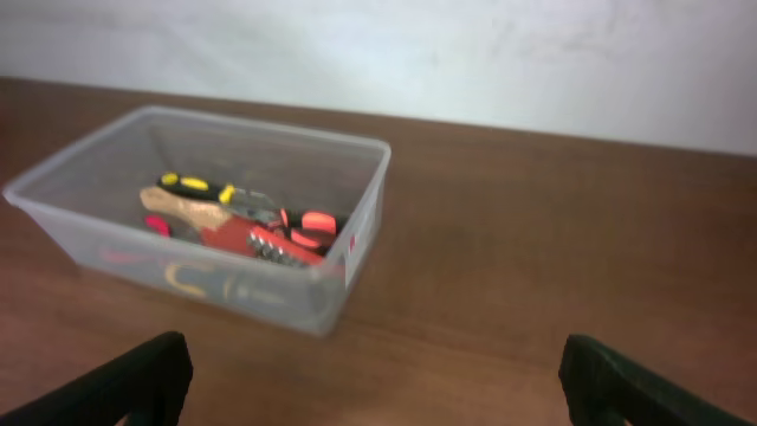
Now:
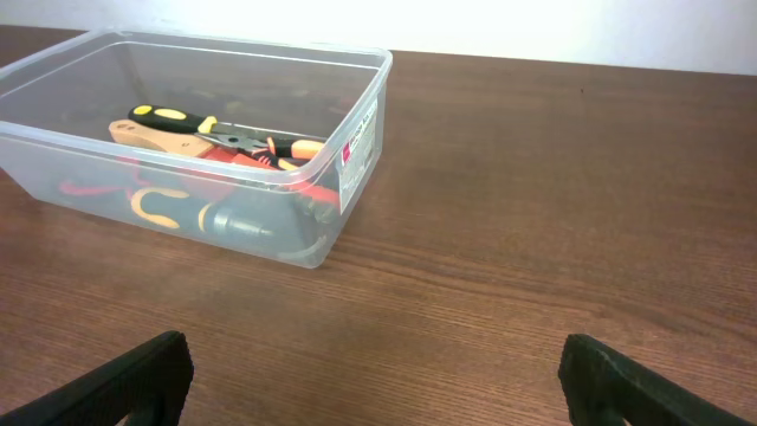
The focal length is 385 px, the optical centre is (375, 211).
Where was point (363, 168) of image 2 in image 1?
[365, 245]
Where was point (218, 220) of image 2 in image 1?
[240, 292]
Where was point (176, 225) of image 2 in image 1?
[204, 294]
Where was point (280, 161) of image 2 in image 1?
[292, 232]
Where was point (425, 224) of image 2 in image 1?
[417, 293]
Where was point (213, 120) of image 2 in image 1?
[231, 188]
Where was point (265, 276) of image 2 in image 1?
[279, 341]
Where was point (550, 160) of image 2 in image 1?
[528, 231]
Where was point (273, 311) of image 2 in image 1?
[287, 374]
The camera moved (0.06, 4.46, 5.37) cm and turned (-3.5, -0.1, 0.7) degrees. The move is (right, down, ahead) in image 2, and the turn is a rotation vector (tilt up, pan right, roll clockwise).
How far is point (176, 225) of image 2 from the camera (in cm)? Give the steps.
Same point in image 1: (204, 294)
Lens distortion: small
Without the rotation = (204, 294) rotated by (3.5, 0.1, -0.7) degrees = (208, 272)
Parallax in y = 272 − 225 = 47 px
Pixels from centre = 272 − 211 = 61 px
Depth = (focal length × move down − pixels from centre × move ahead) ÷ parallax = (385 × 4.46 − 61 × 5.37) ÷ 47 = (1717.1 − 327.57) ÷ 47 = 1389.53 ÷ 47 = 29.6 cm
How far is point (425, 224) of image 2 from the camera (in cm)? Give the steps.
Same point in image 1: (417, 293)
Lens distortion: small
Without the rotation = (417, 293) rotated by (3.5, 0.1, -0.7) degrees = (418, 268)
Parallax in y = 268 − 224 = 44 px
Pixels from centre = 268 − 211 = 57 px
Depth = (focal length × move down − pixels from centre × move ahead) ÷ parallax = (385 × 4.46 − 57 × 5.37) ÷ 44 = (1717.1 − 306.09) ÷ 44 = 1411.01 ÷ 44 = 32.1 cm
